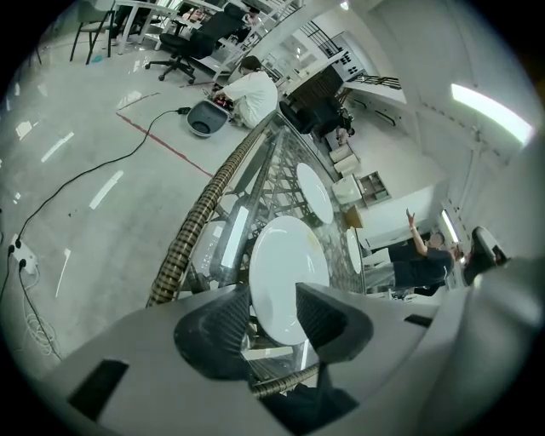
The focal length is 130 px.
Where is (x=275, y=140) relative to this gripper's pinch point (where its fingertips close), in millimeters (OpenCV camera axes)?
(4, -252, 175)

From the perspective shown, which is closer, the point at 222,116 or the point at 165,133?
the point at 165,133

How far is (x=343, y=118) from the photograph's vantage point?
2.78 m

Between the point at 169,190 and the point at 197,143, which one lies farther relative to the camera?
the point at 197,143

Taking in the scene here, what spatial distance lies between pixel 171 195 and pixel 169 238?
248mm

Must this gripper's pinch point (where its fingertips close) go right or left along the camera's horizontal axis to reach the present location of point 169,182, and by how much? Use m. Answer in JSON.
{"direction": "left", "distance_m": 0.611}

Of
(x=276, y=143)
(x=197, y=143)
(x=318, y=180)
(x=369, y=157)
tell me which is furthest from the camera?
(x=369, y=157)

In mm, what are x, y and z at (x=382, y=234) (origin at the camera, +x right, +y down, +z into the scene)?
(3470, 430, 3230)

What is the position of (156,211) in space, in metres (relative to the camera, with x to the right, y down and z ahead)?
(-0.606, -0.049, 0.550)

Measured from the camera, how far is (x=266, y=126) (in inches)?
10.65

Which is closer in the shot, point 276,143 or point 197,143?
point 276,143

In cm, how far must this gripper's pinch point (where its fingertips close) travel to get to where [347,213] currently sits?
51.2

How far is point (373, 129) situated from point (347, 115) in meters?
1.66

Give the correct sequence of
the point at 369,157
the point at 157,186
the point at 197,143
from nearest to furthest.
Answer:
the point at 157,186, the point at 197,143, the point at 369,157

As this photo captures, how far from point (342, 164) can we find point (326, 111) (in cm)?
220.2

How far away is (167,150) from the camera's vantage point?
2.159 feet

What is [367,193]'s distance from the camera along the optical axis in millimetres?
2685

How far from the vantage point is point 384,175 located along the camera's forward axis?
8.383 feet

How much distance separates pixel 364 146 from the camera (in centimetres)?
335.5

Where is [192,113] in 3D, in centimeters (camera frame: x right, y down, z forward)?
(-64.8, -88.6, 77.8)

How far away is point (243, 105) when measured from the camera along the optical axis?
1.02 metres

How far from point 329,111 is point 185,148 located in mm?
2085

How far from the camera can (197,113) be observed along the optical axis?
84.1 cm

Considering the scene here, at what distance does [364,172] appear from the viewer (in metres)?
3.05

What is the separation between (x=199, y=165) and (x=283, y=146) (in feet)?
2.54

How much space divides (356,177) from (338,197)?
3.73 m
